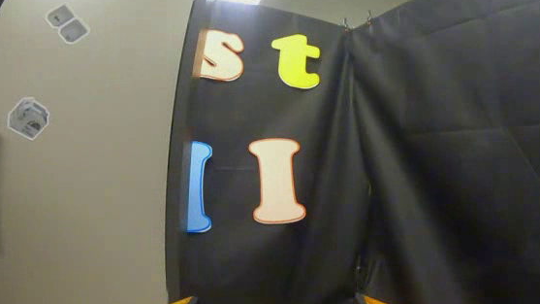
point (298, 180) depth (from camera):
1130 millimetres
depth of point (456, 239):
756 millimetres
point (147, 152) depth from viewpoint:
308 millimetres
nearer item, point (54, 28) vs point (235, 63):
Point (54, 28)
